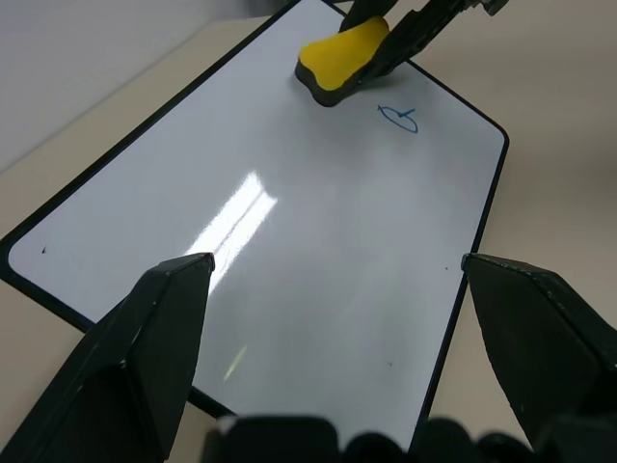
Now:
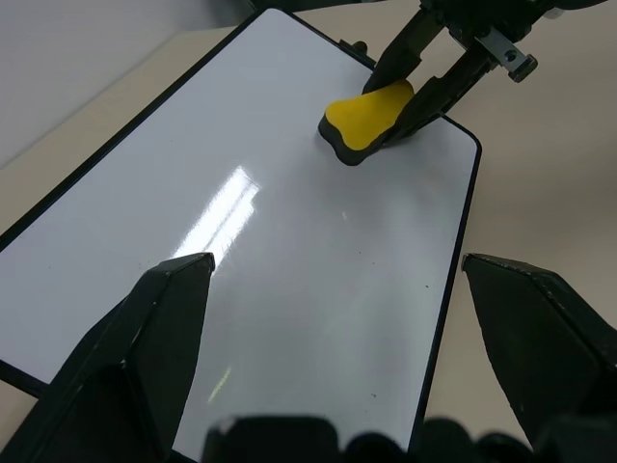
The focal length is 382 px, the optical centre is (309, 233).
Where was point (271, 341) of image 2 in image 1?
[293, 306]
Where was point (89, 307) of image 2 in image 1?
[128, 256]
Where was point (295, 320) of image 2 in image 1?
[317, 289]
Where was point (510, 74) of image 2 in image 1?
moved
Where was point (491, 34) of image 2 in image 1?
moved
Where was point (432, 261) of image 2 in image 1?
[453, 246]
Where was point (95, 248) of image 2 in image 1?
[136, 204]
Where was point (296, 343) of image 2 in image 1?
[317, 310]
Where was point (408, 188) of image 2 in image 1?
[433, 175]
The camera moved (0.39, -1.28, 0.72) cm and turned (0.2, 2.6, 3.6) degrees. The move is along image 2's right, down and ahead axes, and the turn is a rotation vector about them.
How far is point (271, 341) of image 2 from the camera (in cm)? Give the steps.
Same point in image 1: (293, 306)
Lens distortion: small
Corrected for the turn = (293, 306) rotated by (-0.2, -2.6, -3.6) degrees = (280, 309)
Shift in y = 309 - 341 = -32 px
Pixels from centre = 309 - 233 = 76 px
Depth = (focal length * move down - pixels from centre * move ahead) / shift = (382 * (-1.28) - 76 * 0.72) / (-32) = (-488.96 - 54.72) / (-32) = -543.68 / (-32) = 17.0 cm
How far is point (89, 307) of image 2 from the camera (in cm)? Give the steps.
Same point in image 1: (128, 256)
Lens distortion: small
Corrected for the turn = (128, 256) rotated by (-0.2, -2.6, -3.6) degrees = (108, 270)
Shift in y = 270 - 307 = -37 px
Pixels from centre = 270 - 233 = 37 px
Depth = (focal length * move down - pixels from centre * move ahead) / shift = (382 * (-1.28) - 37 * 0.72) / (-37) = (-488.96 - 26.64) / (-37) = -515.6 / (-37) = 13.9 cm
